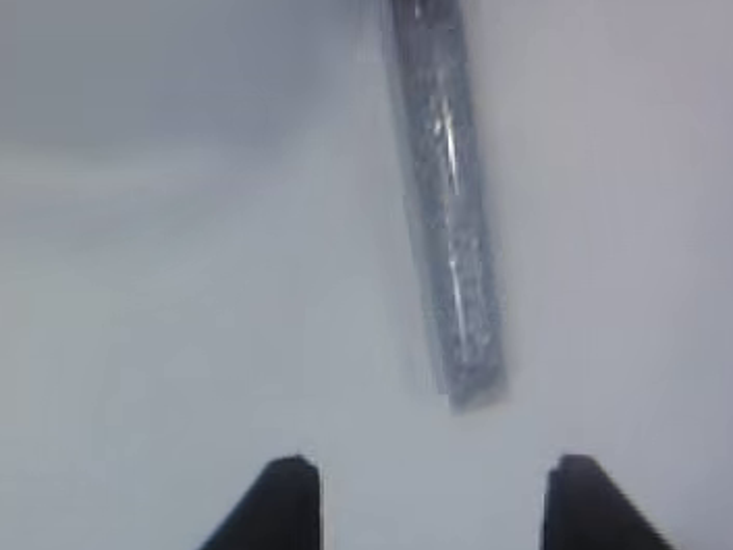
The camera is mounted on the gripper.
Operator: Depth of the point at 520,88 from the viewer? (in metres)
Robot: about 0.217 m
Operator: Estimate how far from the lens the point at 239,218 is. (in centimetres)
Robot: about 22.1 cm
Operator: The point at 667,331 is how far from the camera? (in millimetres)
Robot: about 239 mm
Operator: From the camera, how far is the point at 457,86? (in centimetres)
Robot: about 21.5 cm
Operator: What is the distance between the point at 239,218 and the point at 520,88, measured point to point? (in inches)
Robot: about 2.6 in
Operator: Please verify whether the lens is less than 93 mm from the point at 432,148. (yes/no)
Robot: no
